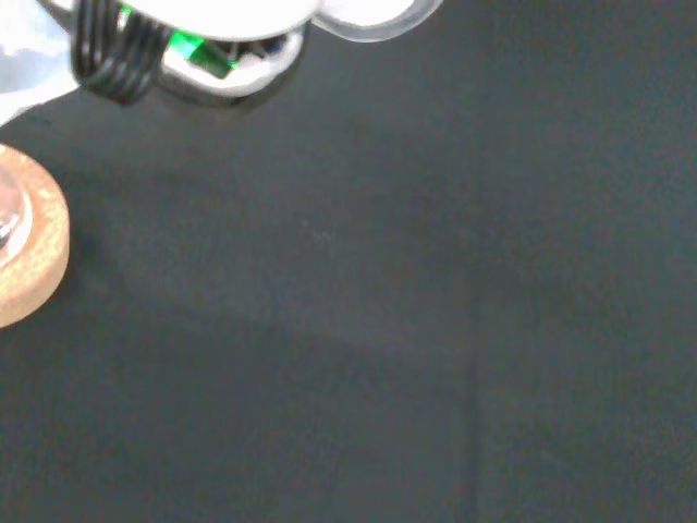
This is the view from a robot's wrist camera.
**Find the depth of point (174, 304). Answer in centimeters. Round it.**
It's about 33 cm away.

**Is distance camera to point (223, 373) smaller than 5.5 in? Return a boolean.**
false

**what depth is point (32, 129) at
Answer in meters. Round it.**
Around 0.33 m.

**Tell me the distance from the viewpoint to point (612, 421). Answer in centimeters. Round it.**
About 40 cm.

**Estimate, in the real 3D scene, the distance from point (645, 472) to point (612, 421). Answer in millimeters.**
Best guess: 33 mm.

